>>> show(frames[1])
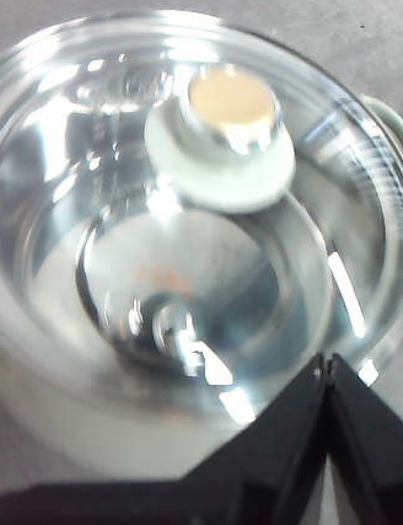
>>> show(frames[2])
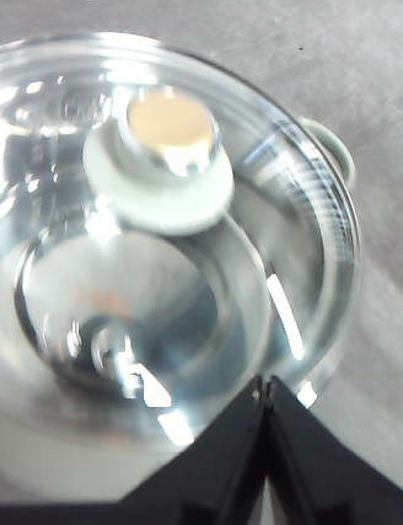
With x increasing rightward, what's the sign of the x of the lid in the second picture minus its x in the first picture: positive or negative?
negative
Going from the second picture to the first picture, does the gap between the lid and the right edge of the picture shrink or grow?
shrink
